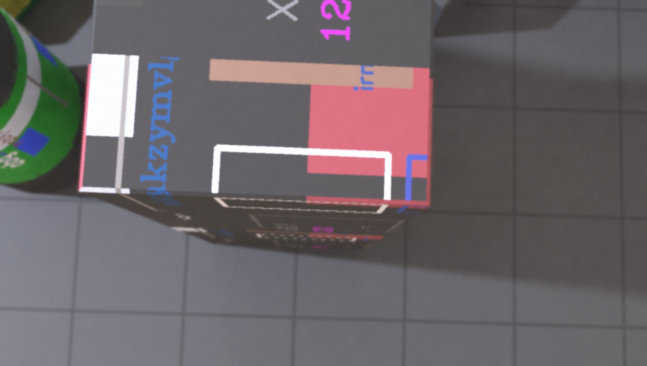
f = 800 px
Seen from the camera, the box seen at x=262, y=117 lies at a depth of sixteen centimetres.
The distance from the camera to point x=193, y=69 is sixteen centimetres.
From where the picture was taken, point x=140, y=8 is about sixteen centimetres away.
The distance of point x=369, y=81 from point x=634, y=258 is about twenty-five centimetres.
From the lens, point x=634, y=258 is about thirty-seven centimetres away.
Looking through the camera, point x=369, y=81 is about sixteen centimetres away.
